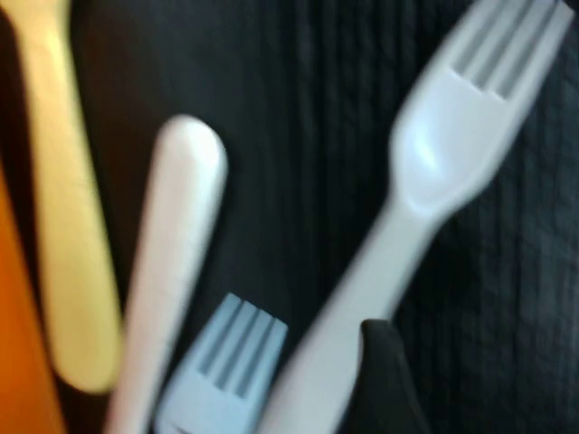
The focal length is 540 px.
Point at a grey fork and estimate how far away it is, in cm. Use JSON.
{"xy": [434, 153], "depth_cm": 16.1}
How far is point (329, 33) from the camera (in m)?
0.16
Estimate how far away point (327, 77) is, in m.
0.16
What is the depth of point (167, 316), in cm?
18.4
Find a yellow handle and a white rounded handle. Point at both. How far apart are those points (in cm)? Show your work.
Yellow handle: at (63, 207), depth ≈ 18.4 cm
White rounded handle: at (177, 235), depth ≈ 17.8 cm
Gap in the image plane ≈ 4.0 cm
Depth gap = 18.4 - 17.8 = 0.6 cm
Distance = √(gap in the image plane² + depth gap²) = √(4.0² + 0.6²) = 4.0 cm
